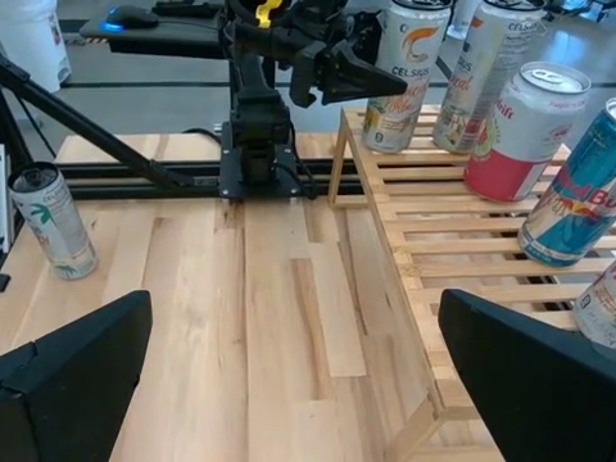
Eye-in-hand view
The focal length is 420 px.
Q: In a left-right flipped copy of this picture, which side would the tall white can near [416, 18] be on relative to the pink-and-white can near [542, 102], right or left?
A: Right.
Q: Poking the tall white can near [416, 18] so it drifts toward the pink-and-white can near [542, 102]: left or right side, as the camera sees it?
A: Left.
